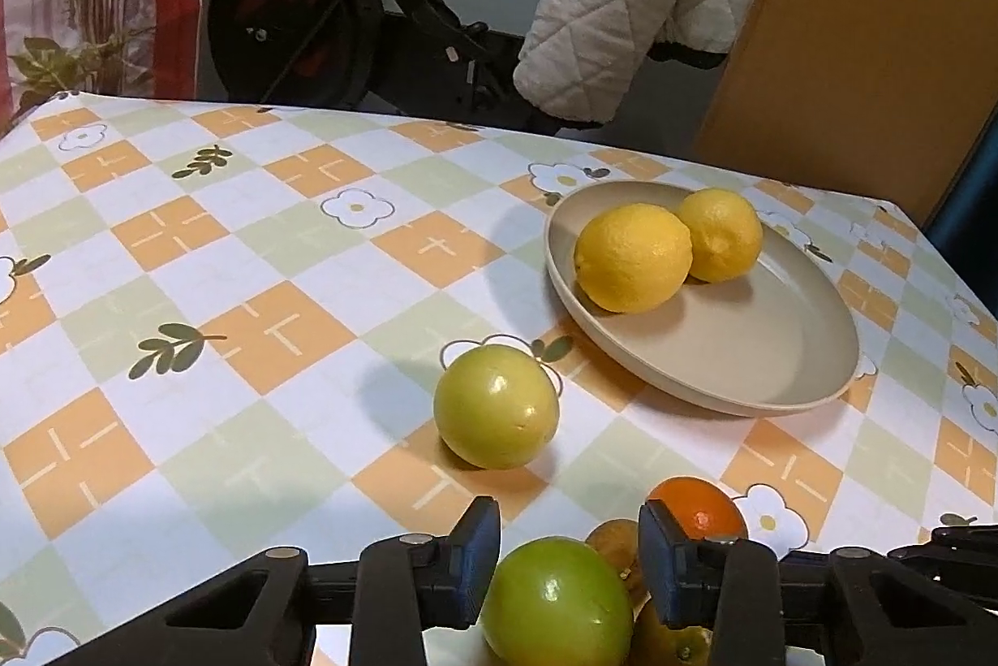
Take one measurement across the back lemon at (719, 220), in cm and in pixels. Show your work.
Real span ≈ 5.5 cm
Opposite edges: (712, 188), (733, 279)
Span in pixels = √((733 - 712)² + (279 - 188)²) = 93 px
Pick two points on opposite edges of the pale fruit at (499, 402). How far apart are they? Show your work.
Real span ≈ 4.7 cm
Opposite edges: (433, 397), (560, 407)
Span in pixels = √((560 - 433)² + (407 - 397)²) = 127 px
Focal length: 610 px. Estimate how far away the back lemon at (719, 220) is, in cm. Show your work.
Distance from the camera = focal length × real span / span in pixels = 610 × 5.5 / 93 = 36.1 cm
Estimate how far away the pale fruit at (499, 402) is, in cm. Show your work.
Distance from the camera = focal length × real span / span in pixels = 610 × 4.7 / 127 = 22.6 cm
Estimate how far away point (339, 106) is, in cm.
111.7
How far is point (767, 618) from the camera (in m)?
0.08
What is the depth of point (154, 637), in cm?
6.0
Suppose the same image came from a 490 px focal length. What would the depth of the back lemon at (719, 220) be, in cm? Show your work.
Distance from the camera = focal length × real span / span in pixels = 490 × 5.5 / 93 = 29.0 cm
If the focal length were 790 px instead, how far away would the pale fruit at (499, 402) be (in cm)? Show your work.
Distance from the camera = focal length × real span / span in pixels = 790 × 4.7 / 127 = 29.2 cm
